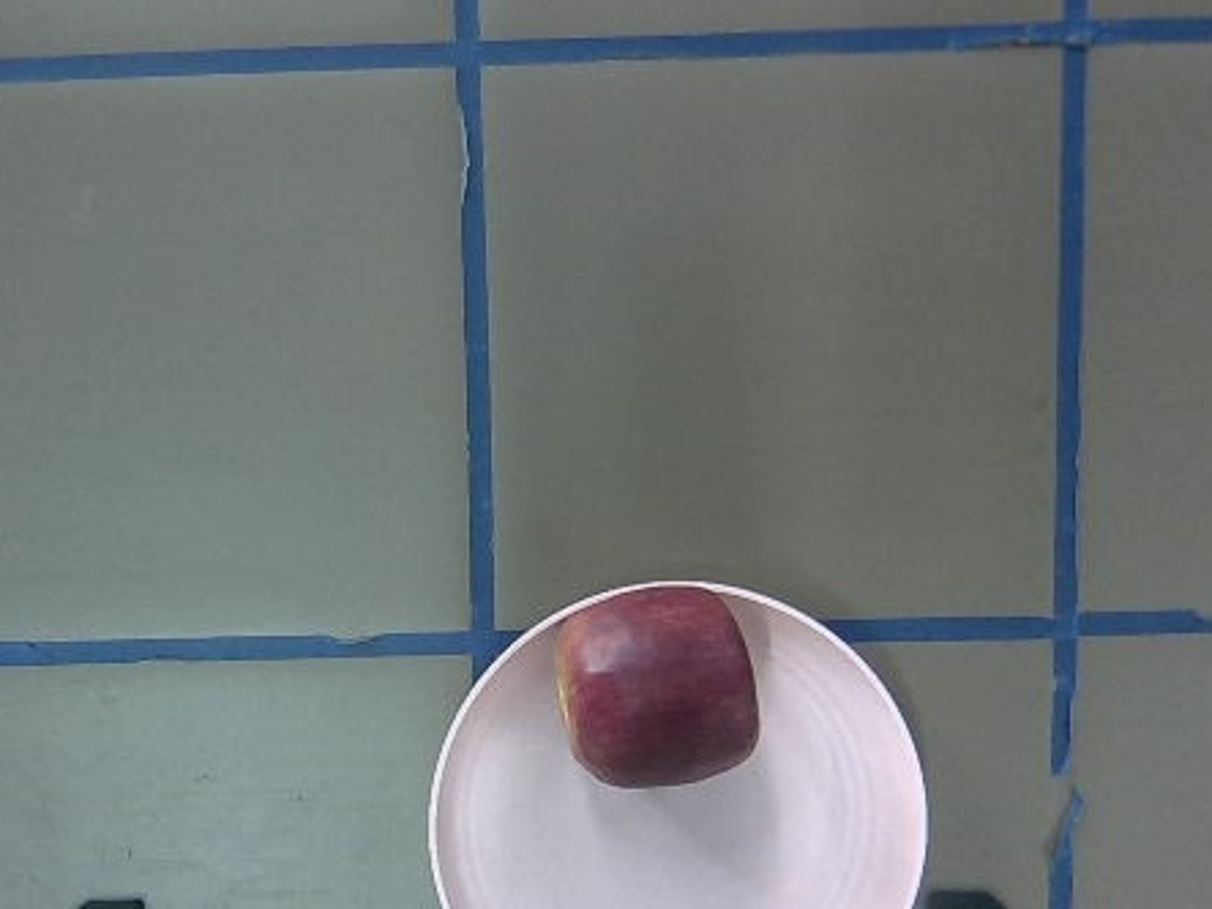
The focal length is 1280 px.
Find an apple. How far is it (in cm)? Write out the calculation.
Position in the image: (661, 689)
Edge pixels: (557, 700), (755, 673)
Apparent span = sqrt((755 - 557)^2 + (700 - 673)^2) = 200 px
Physical span ≈ 7.2 cm
Depth = focal length * physical span / apparent span = 1280 * 7.2 / 200 = 46.1 cm
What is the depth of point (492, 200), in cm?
51.8
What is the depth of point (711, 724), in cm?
45.3
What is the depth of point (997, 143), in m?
0.51
